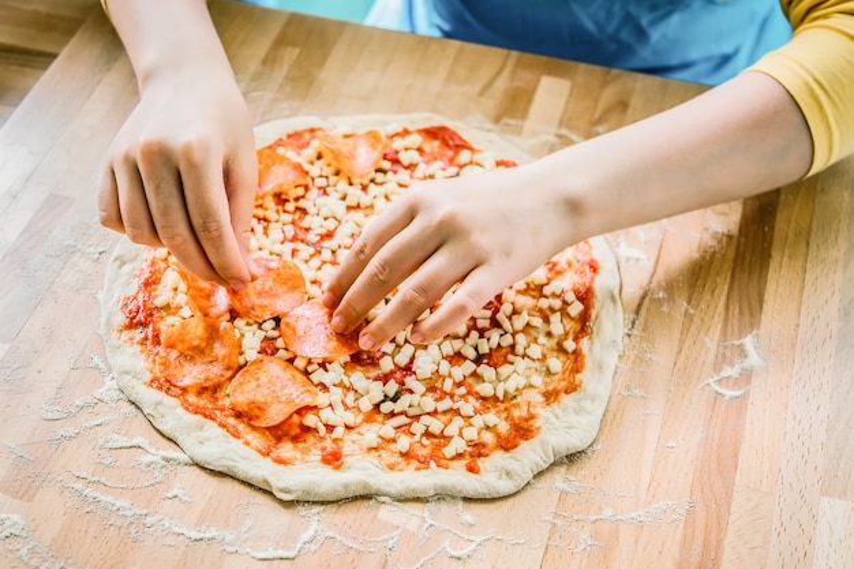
Query: Say how far the pepperoni slice seen at column 270, row 392 is from the raw pizza seen at column 334, row 389. Give it in centimeters. A rough figure will do.
Result: 4
Query: camera to the pizza dough distance pls
Give it in centimeters. A rough figure will do.
Result: 83
Query: Distance of the raw pizza from the lens? Give it in centimeters. A rough figure will do.
Result: 85
Query: What is the depth value of the pepperoni slice seen at column 270, row 392? Give it in centimeters. A rough figure will do.
Result: 84
Query: Please compare the spot at column 254, row 18 and the spot at column 138, row 324 and say which is nearer to the camera.
Result: spot at column 138, row 324
Query: How far would I have to move to get from the spot at column 645, row 18 to the pizza dough seen at column 367, row 471 in a straight line? Give it in centimeters. A rough figure will do.
Result: 42
Query: So how far away from us is the spot at column 645, row 18 in this picture? Give it in centimeters. A rough figure will do.
Result: 102
Query: Estimate how far the spot at column 184, row 29 lies from the spot at column 254, row 18 in the physical scene. Give it in centimeters. A rough figure will do.
Result: 17
